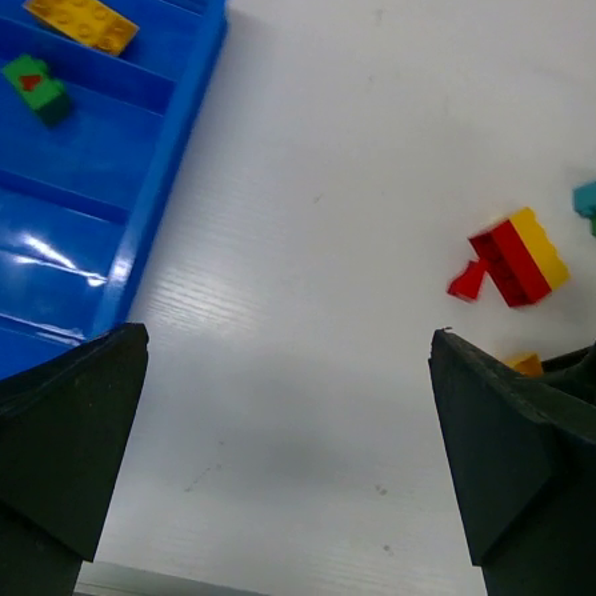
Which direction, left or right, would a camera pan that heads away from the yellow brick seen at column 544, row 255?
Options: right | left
left
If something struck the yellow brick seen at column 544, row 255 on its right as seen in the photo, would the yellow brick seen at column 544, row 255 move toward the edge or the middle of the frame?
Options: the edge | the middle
the middle
